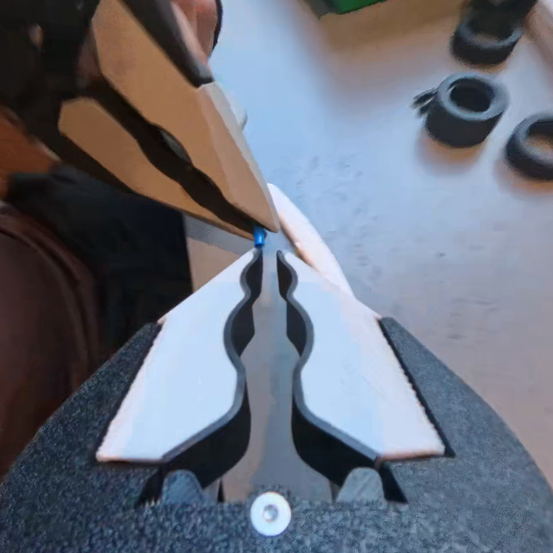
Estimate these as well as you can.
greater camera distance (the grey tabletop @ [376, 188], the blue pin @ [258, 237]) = grey tabletop
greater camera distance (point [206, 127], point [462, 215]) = point [462, 215]
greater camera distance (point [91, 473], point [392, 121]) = point [392, 121]
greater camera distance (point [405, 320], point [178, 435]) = point [405, 320]
